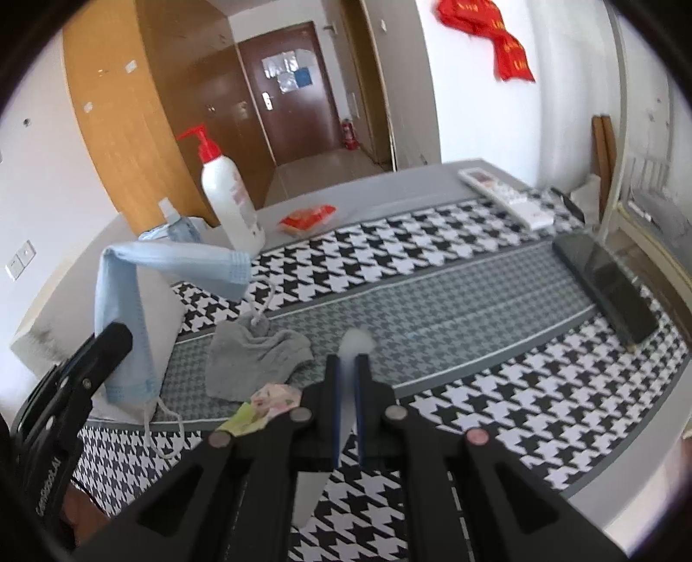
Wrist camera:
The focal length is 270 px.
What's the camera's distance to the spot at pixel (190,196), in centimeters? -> Roughly 117.2 cm from the viewpoint.
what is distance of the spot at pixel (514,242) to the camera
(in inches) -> That's 10.3 in.
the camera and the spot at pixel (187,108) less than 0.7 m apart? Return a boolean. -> False
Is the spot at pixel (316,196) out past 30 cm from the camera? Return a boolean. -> True
